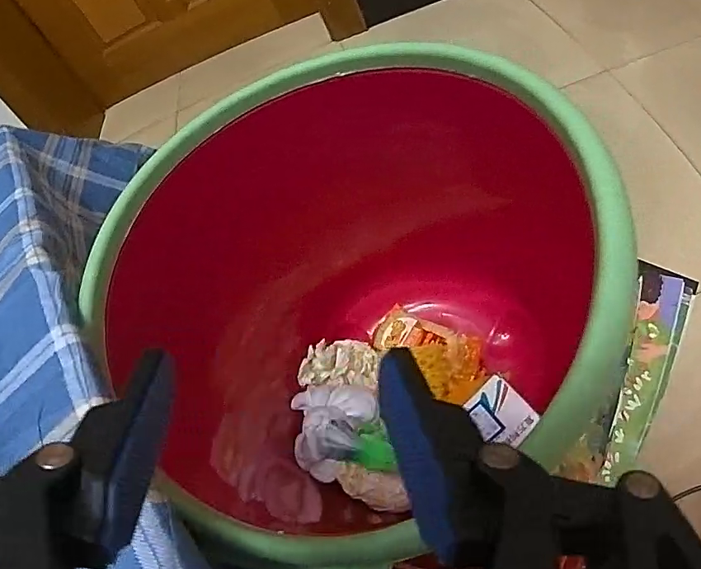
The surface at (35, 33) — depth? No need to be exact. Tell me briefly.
45 in from the camera.

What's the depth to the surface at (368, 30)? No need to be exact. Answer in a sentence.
That's 47 in.

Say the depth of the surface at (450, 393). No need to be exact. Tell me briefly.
14 in from the camera.

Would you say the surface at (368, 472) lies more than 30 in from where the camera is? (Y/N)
N

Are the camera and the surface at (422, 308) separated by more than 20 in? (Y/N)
N

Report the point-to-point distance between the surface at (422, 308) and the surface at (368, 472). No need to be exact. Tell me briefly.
Somewhere around 6 in.

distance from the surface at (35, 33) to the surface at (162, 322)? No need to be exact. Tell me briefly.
55 in or so.

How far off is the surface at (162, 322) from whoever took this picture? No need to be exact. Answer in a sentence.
It's roughly 11 in from the lens.

